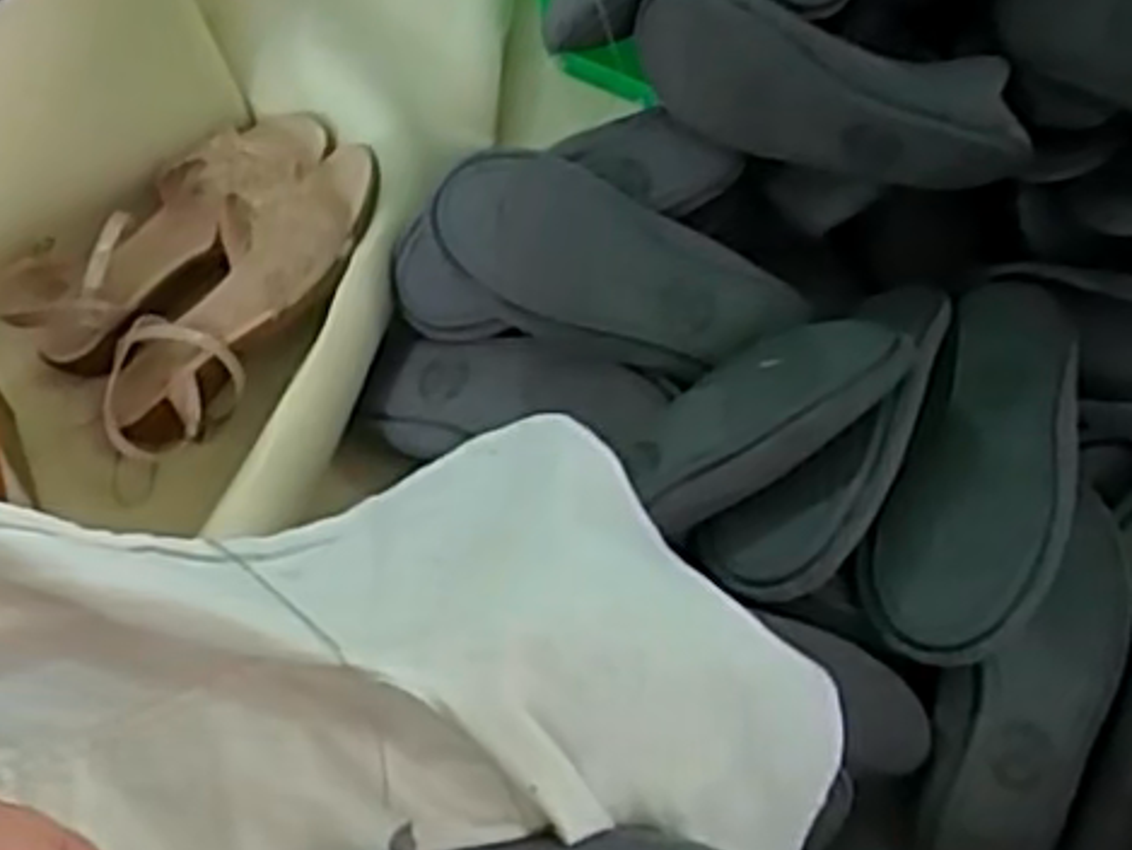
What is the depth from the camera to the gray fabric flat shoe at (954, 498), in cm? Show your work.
Edges: (1053, 294), (911, 657)
Real size parallel to the image plane ≈ 22.2 cm
Apparent size = √((1053 - 911)² + (657 - 294)²) = 390 px
Focal length ≈ 1350 px
Distance = focal length · real size / apparent size = 1350 · 22.2 / 390 = 76.8 cm
